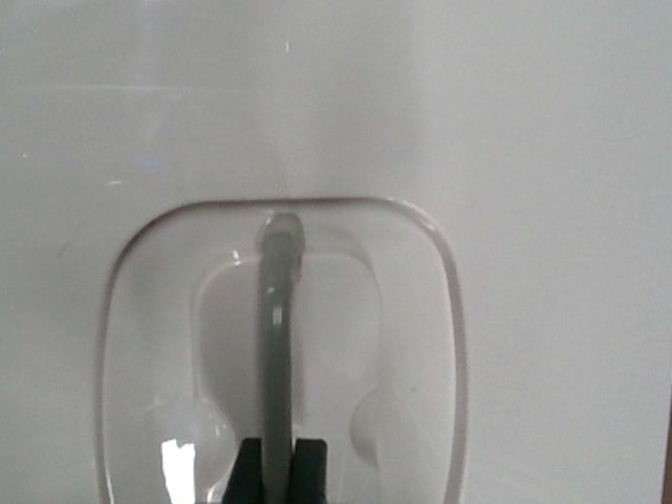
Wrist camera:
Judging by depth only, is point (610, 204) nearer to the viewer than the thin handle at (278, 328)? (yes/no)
No.
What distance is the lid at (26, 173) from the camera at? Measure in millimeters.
It's roughly 190 millimeters from the lens.
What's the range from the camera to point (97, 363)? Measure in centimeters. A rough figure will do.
18 centimeters, roughly.
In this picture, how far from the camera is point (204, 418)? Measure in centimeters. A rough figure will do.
Maybe 17 centimeters.
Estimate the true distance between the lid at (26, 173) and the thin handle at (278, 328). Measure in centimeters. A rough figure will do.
roughly 9 centimeters
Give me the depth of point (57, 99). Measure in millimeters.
That's 185 millimeters.
